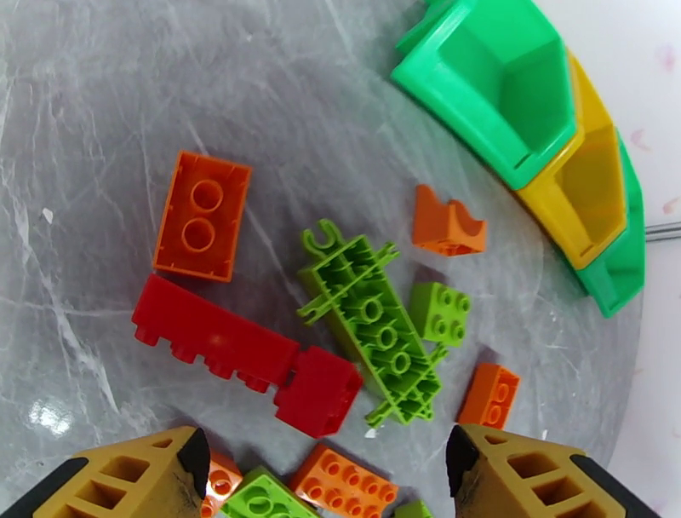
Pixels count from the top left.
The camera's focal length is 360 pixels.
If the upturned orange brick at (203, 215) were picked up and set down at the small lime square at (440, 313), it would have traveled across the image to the right.
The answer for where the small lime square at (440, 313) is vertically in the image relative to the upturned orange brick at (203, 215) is down.
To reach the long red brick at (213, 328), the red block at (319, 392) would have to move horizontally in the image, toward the left.
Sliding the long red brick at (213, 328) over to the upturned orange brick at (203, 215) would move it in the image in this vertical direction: up.
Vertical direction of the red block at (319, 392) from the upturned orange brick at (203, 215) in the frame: down
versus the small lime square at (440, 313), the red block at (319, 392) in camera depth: closer
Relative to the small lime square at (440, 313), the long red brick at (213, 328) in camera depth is closer.
